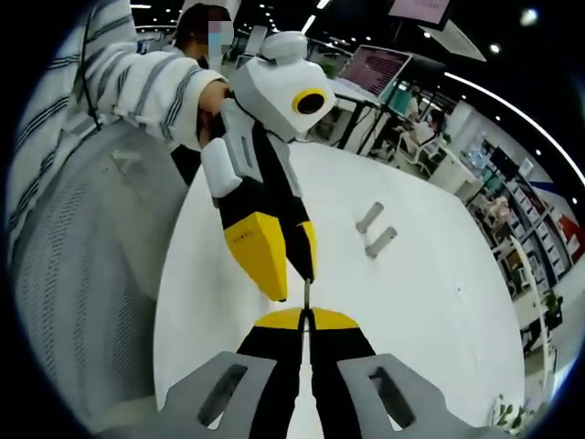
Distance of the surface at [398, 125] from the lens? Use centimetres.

206.5

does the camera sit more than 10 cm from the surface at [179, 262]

Yes.

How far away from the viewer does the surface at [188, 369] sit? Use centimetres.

13.1

